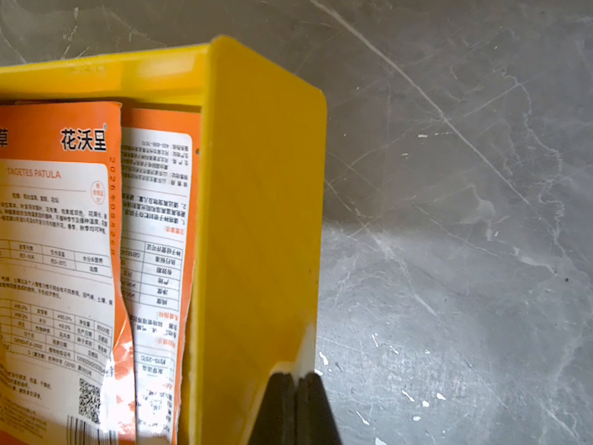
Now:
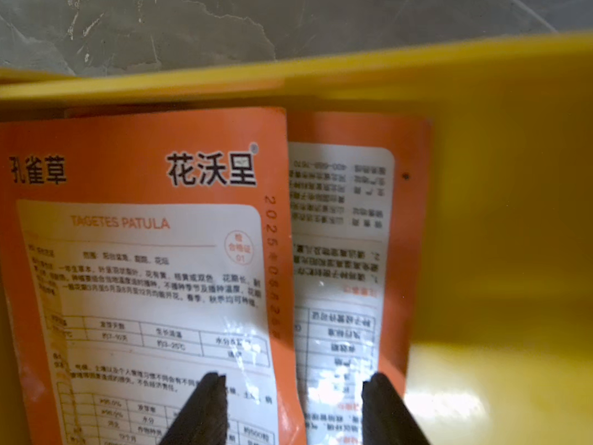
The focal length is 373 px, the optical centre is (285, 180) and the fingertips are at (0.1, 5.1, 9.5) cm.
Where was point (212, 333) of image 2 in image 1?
[81, 252]
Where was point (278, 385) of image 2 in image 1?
[114, 291]
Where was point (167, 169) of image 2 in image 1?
[60, 138]
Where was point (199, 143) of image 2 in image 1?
[78, 123]
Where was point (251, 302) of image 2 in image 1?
[103, 230]
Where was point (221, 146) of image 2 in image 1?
[89, 125]
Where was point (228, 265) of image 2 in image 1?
[92, 204]
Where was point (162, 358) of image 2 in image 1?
[53, 272]
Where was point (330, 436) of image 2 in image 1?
[153, 337]
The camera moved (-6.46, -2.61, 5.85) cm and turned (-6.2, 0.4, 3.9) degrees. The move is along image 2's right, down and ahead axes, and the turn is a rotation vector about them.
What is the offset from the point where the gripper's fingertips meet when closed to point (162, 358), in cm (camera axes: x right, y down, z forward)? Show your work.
Same point in image 1: (53, 272)
Lens distortion: small
Without the rotation = (53, 272) rotated by (6.2, -0.4, -3.9) degrees = (60, 246)
Shift in y = 246 − 358 = -112 px
Pixels from centre = 246 − 180 = 66 px
Depth = (focal length × move down − pixels from centre × move ahead) / shift = (373 × (-2.61) − 66 × 5.85) / (-112) = (-973.53 − 386.1) / (-112) = -1359.63 / (-112) = 12.1 cm
Right of the camera ≈ -4.0 cm
Down from the camera ≈ 5.4 cm
From the fingertips = (right, down, depth) − fingertips = (-4.0, 5.4, 12.1) − (0.1, 5.1, 9.5) = (-4.1, 0.3, 2.6) cm
Is that point where the fingertips would close? no
